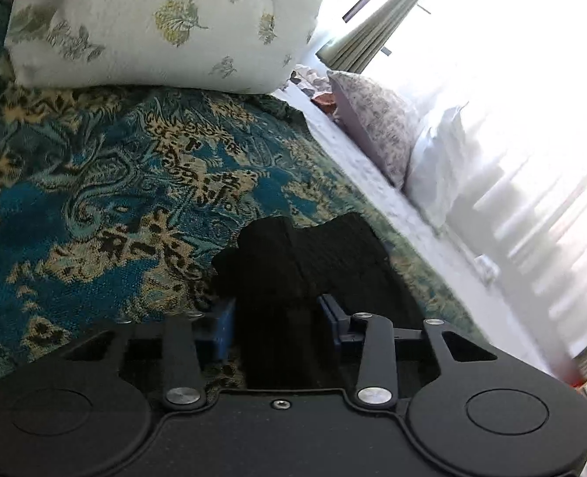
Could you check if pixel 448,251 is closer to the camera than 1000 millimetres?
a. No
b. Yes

b

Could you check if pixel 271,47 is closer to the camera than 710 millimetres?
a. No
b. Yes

b

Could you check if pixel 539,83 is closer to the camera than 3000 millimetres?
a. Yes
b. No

a

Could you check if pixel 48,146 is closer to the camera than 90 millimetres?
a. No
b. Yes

a

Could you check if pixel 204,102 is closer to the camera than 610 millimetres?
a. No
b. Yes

b

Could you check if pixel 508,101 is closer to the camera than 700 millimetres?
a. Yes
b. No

b

